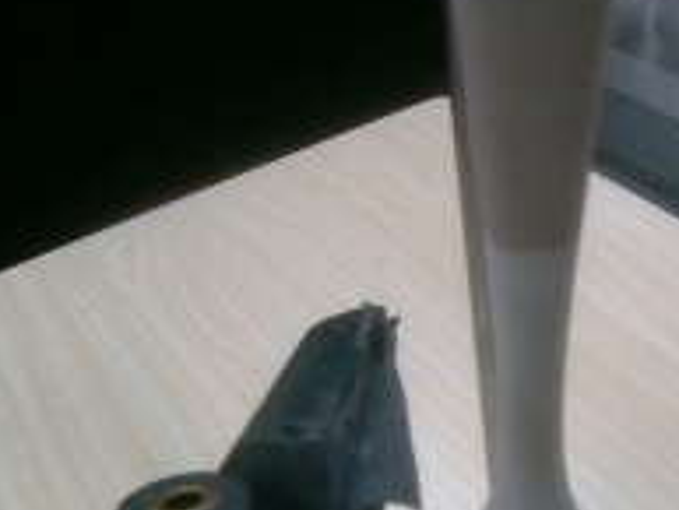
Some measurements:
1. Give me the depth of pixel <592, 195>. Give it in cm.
57.9 cm
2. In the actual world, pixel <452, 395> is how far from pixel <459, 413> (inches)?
0.6 in
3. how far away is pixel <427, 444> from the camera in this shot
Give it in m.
0.427 m
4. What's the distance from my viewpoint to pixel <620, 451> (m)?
0.398 m
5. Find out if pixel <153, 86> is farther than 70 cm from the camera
yes
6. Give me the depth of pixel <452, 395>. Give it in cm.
45.2 cm
